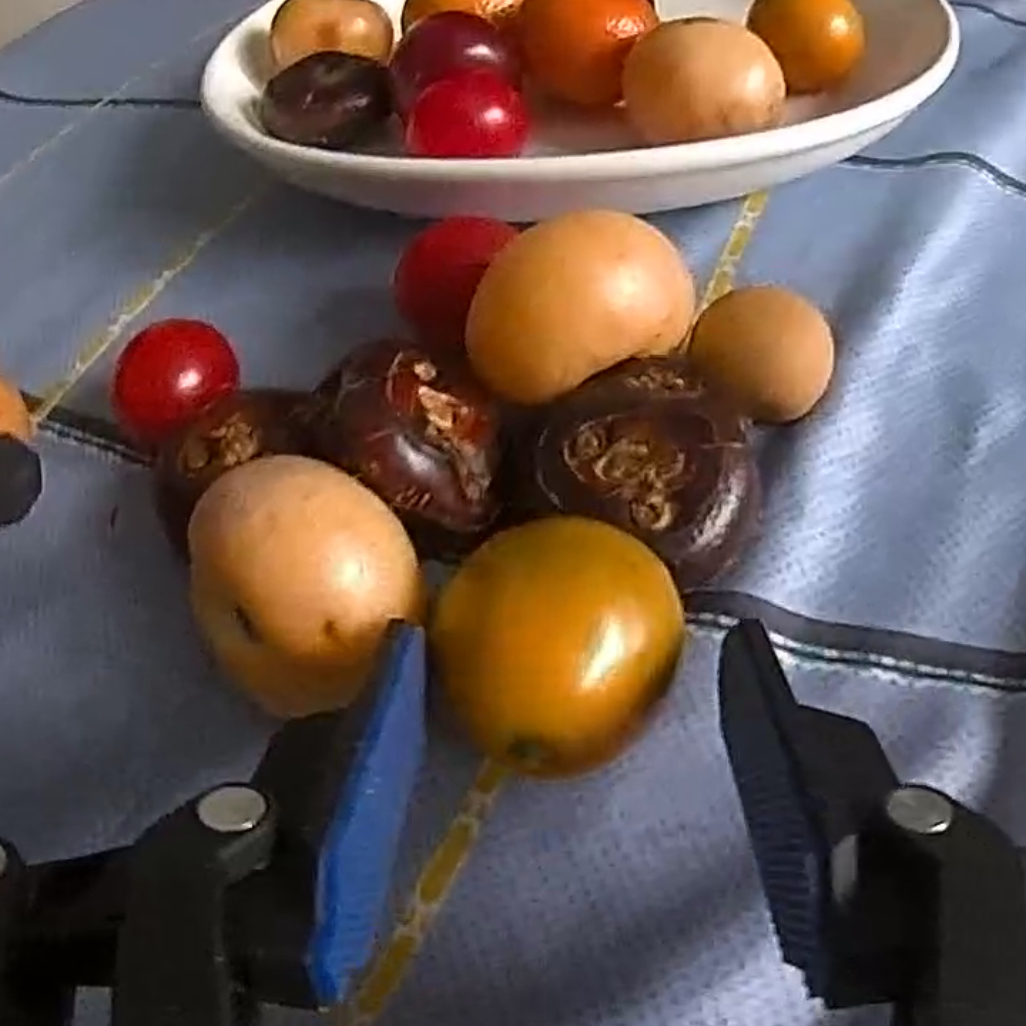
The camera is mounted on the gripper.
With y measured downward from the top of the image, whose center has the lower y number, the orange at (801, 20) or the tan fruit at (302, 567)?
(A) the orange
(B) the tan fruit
(A) the orange
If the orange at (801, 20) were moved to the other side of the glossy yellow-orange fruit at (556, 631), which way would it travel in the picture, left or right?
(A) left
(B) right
(A) left
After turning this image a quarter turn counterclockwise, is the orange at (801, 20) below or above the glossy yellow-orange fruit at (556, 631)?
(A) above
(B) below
(A) above
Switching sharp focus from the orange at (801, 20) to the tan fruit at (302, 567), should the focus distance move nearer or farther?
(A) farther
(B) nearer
(B) nearer
